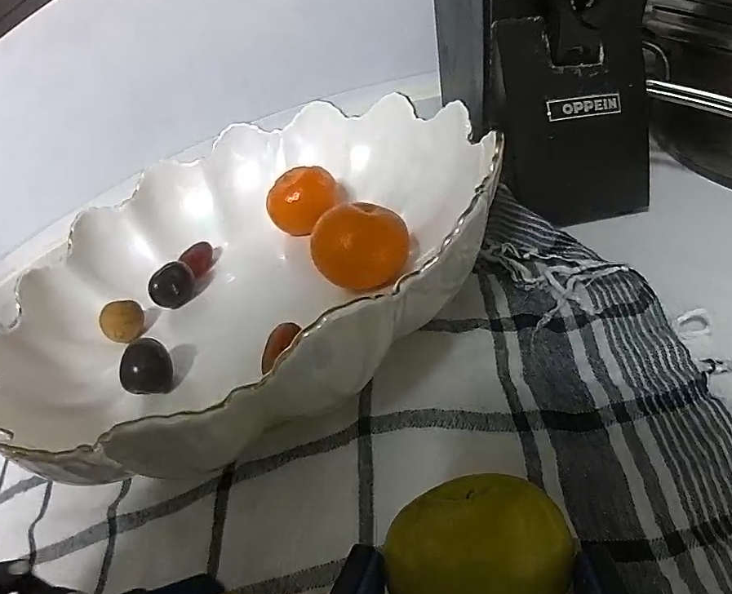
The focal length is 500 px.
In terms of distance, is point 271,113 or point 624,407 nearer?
point 624,407

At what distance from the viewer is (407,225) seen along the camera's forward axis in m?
0.260

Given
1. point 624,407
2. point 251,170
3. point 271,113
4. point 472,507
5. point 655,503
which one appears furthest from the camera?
point 271,113

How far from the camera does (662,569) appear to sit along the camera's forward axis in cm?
11.0

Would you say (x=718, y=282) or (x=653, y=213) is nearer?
(x=718, y=282)

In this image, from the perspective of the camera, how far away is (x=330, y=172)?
1.065ft

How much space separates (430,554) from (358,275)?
148 mm

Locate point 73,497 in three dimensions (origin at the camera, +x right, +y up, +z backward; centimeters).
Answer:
(-15.2, -8.5, -20.7)

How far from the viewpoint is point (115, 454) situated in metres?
0.129

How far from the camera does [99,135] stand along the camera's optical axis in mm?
374

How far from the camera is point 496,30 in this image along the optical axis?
21.5 cm

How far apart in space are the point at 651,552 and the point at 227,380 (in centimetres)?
18.6

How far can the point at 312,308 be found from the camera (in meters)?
0.248

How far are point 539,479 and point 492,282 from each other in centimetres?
10.9

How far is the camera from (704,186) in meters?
0.277

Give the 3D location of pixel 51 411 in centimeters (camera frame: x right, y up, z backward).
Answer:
(-16.0, -4.4, -21.2)

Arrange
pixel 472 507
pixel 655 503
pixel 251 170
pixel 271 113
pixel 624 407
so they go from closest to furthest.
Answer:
pixel 472 507 < pixel 655 503 < pixel 624 407 < pixel 251 170 < pixel 271 113

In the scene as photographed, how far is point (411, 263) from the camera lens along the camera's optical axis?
9.22 inches

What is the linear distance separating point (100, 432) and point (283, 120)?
0.913 feet

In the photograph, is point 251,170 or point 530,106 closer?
point 530,106

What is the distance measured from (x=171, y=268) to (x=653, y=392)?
257 millimetres

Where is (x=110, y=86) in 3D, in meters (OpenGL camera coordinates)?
(-0.216, 0.183, -0.353)

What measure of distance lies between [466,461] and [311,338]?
0.075m
